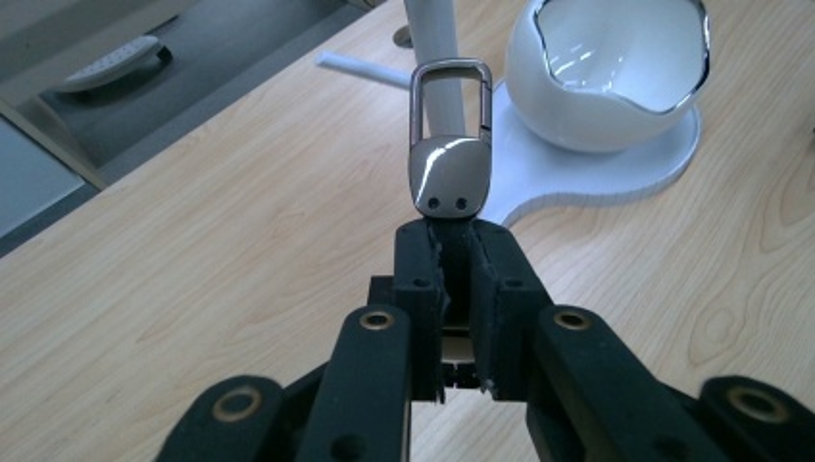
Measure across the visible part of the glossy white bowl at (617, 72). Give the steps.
Real size ~ 12.6 cm
Edge pixels: (506, 77), (704, 77)
Size in pixels = 704 - 506 = 198 px
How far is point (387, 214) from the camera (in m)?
0.34
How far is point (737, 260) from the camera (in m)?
0.27
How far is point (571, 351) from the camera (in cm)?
6.4
